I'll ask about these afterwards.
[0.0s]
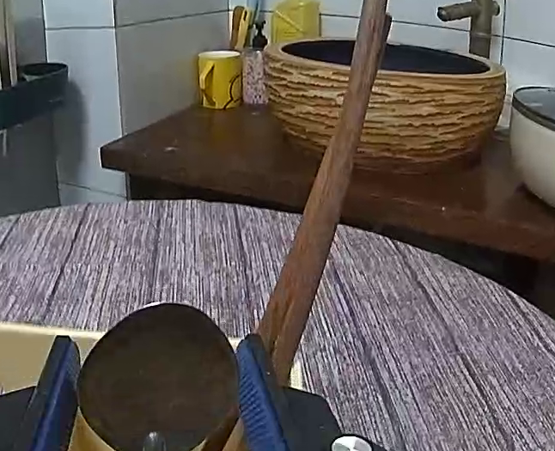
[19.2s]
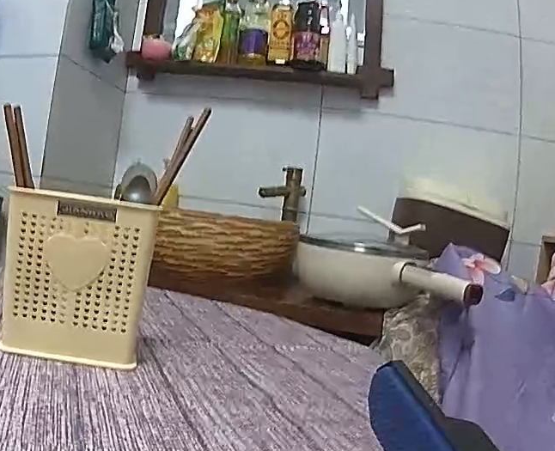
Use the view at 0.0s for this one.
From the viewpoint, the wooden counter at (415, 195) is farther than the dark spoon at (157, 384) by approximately 0.541 metres.
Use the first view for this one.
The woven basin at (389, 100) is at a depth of 0.638 metres.
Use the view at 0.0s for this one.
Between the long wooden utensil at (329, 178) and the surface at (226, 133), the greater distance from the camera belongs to the surface at (226, 133).
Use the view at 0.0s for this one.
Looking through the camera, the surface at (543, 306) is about 0.653 metres away.
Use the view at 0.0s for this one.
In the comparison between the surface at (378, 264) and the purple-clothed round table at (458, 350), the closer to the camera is the purple-clothed round table at (458, 350).
